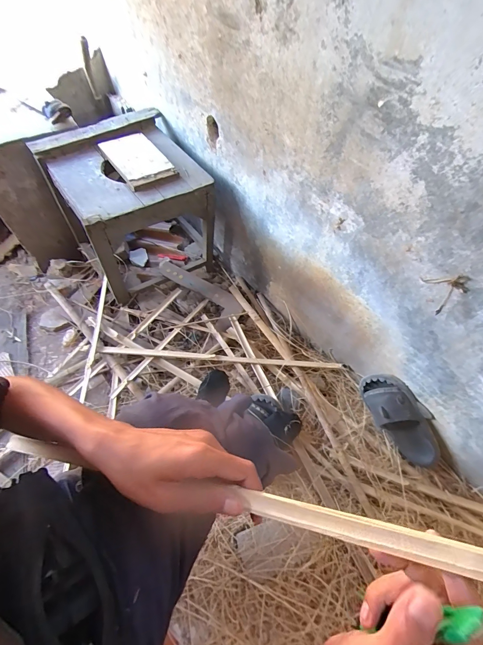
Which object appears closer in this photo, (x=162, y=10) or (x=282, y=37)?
(x=282, y=37)

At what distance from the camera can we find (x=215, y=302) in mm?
1206

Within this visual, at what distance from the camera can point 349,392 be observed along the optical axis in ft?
3.353

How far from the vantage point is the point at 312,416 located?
3.121ft

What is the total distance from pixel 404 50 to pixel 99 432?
0.694 metres

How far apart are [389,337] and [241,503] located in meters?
0.685

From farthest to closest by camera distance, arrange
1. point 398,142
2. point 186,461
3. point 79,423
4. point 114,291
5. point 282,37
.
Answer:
point 114,291 > point 282,37 > point 398,142 > point 79,423 > point 186,461

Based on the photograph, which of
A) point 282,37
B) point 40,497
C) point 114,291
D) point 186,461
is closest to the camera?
point 186,461

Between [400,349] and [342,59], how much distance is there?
0.658m

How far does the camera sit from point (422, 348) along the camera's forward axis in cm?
74.6

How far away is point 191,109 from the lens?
983 millimetres

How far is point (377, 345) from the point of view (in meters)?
0.865

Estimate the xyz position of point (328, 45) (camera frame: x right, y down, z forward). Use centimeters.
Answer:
(16.0, -51.3, 56.1)

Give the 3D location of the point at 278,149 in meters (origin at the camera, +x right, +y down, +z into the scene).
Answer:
(0.095, -0.444, 0.778)

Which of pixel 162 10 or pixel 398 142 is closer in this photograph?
pixel 398 142

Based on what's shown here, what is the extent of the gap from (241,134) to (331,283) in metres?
0.494

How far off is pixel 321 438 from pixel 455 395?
37.2 centimetres

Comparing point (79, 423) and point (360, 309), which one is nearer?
point (79, 423)

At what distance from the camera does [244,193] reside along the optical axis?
0.993 meters

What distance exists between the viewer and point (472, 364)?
2.175 feet

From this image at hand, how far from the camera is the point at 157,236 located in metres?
1.388

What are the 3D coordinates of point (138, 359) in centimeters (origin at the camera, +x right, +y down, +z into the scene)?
(-36.2, 13.1, 106.7)

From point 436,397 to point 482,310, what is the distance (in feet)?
1.008
